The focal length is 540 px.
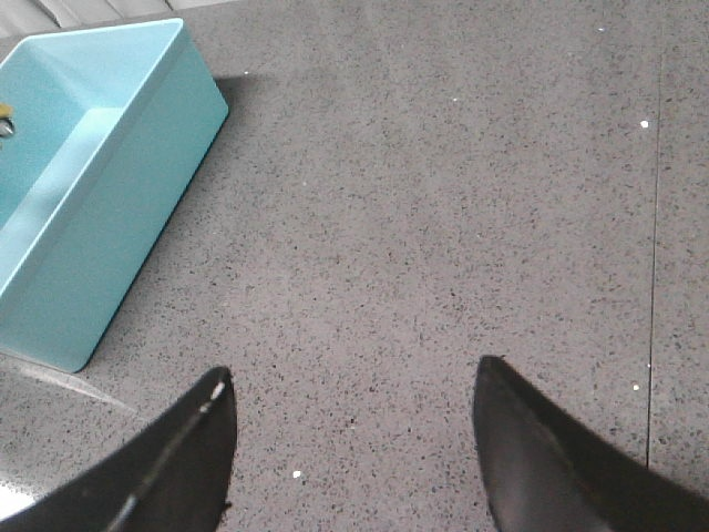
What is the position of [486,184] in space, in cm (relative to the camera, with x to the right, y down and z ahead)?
(10.3, -5.2, 41.4)

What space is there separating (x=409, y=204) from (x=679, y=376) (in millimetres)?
213

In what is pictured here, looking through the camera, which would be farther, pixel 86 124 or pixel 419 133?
pixel 86 124

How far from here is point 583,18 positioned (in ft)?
1.560

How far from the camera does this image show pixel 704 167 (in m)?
0.361

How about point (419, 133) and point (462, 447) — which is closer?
point (462, 447)

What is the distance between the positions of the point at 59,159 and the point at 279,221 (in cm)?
32.8

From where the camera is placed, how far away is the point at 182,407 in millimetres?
93

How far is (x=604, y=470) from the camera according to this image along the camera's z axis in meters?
0.072

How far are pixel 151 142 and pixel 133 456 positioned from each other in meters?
0.440

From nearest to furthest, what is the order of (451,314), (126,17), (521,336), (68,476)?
(521,336)
(451,314)
(68,476)
(126,17)

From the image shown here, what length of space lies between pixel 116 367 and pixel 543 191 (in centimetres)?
35.5

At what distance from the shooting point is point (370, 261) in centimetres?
41.1

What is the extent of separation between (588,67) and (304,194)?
25.4 centimetres

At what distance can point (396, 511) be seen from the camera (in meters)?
0.311

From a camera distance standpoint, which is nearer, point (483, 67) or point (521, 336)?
point (521, 336)

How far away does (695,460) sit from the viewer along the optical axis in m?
0.277

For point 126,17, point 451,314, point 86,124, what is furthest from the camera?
point 126,17

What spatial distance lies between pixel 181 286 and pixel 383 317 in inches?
7.33

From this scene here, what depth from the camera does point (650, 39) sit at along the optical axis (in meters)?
0.437

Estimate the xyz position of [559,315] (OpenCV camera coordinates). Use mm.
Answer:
(130, 39, 340)

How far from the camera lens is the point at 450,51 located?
0.511 metres

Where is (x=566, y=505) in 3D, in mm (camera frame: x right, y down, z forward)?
(27, 32, 70)
